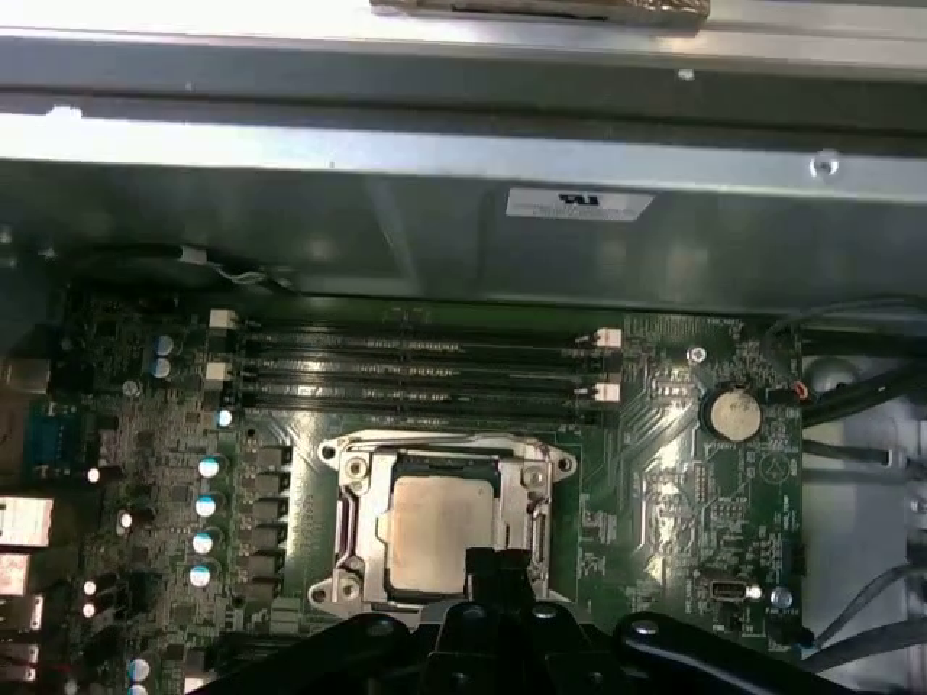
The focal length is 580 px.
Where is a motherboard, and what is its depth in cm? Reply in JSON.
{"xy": [229, 430], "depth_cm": 23.0}
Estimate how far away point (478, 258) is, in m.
0.169
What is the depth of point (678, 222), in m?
0.129
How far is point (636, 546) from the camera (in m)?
0.226
